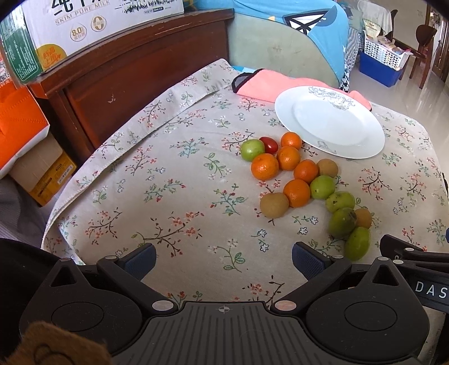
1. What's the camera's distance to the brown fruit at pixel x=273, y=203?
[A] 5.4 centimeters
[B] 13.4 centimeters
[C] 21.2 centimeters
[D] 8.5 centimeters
C
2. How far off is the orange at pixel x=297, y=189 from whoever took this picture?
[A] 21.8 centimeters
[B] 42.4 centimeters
A
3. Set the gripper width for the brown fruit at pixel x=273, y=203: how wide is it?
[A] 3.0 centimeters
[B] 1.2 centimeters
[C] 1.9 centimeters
A
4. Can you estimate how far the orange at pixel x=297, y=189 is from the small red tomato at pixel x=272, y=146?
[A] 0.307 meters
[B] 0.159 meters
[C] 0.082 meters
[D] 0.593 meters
C
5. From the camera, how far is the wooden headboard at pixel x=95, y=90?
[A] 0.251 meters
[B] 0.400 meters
A
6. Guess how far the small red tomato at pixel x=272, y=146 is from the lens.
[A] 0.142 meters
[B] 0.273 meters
B
